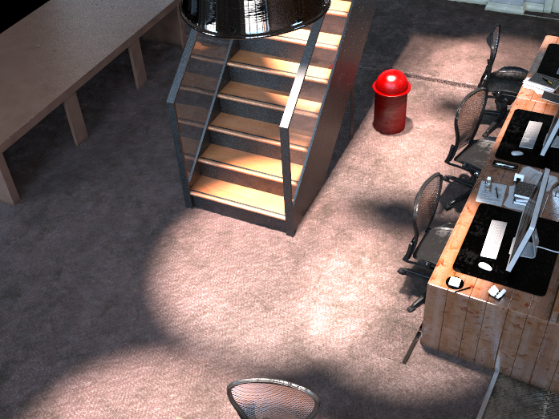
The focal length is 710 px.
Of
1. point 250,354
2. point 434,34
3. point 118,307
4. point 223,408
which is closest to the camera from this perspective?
point 223,408

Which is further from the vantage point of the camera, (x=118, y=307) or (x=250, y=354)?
(x=118, y=307)

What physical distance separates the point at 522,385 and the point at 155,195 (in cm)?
399

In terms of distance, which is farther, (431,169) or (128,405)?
(431,169)

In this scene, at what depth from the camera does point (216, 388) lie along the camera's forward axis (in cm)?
561

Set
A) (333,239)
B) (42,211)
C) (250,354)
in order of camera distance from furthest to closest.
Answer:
(42,211) → (333,239) → (250,354)

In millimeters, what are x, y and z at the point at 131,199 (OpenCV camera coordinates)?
(-1555, -101, 7408)

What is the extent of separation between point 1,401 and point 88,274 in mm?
1434

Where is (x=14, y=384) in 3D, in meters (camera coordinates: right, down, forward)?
(-2.16, 1.43, 5.73)

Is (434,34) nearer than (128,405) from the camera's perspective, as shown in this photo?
No

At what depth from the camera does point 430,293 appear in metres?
5.41

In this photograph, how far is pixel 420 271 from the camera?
249 inches

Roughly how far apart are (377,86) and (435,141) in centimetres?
89

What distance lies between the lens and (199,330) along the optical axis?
6062 mm

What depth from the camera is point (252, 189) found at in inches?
280

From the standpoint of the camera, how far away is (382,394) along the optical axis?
5.50 metres

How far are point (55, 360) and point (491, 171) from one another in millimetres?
4080

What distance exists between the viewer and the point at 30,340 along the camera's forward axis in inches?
239

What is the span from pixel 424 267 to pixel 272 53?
2.78 metres

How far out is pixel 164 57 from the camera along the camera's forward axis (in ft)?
31.5

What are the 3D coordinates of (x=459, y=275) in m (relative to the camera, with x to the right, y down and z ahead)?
(1.36, 0.50, 5.41)

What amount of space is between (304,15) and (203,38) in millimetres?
4897

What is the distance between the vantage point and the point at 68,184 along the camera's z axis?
765 centimetres
